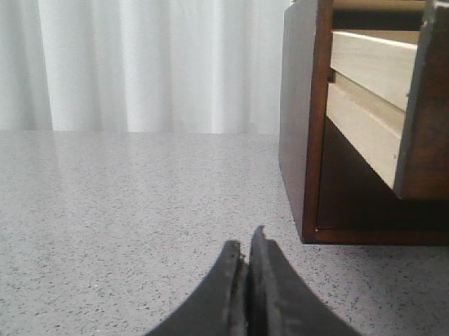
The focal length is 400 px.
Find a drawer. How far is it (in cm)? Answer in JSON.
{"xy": [420, 99], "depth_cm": 15.8}
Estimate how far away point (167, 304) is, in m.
0.271
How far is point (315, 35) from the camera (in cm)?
30.0
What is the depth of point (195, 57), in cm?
71.7
